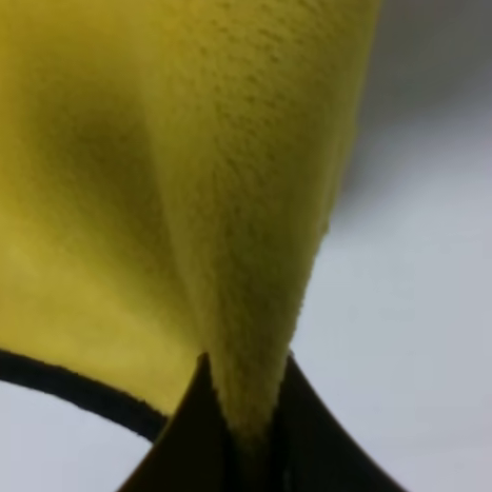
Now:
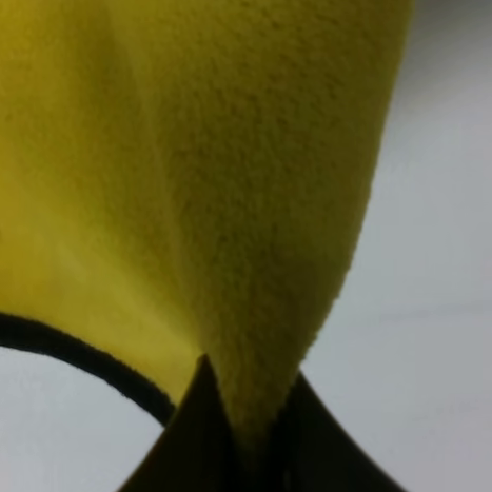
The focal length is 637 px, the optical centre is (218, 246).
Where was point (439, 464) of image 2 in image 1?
out of view
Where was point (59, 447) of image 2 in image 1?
out of view
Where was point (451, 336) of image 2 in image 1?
out of view
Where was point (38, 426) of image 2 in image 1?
out of view
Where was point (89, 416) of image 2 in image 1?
out of view
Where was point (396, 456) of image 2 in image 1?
out of view
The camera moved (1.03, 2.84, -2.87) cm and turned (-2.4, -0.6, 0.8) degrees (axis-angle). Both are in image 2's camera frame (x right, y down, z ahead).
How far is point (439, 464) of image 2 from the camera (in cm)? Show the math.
Same point in image 1: out of view, so can't triangulate
Estimated depth ≈ 25.9 cm
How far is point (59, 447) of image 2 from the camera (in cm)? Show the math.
Same point in image 1: out of view, so can't triangulate
Estimated depth ≈ 26.8 cm
